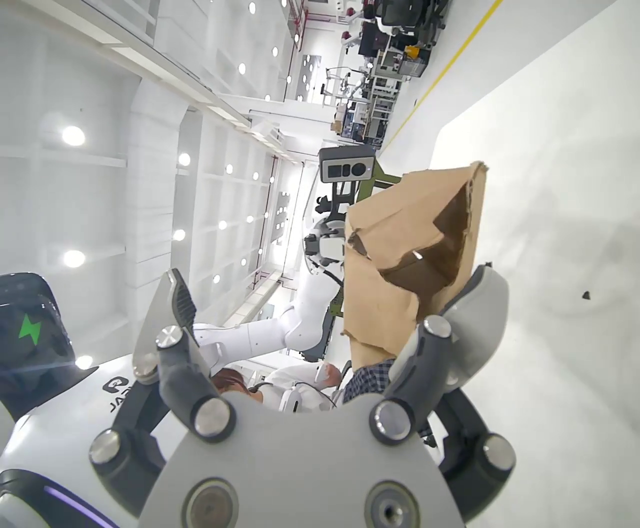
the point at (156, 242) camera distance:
4.23 m
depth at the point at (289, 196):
6.64 m
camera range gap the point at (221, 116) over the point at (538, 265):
4.42 m
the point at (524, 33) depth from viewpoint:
1.00 m
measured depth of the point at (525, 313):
0.25 m
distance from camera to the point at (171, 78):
3.46 m
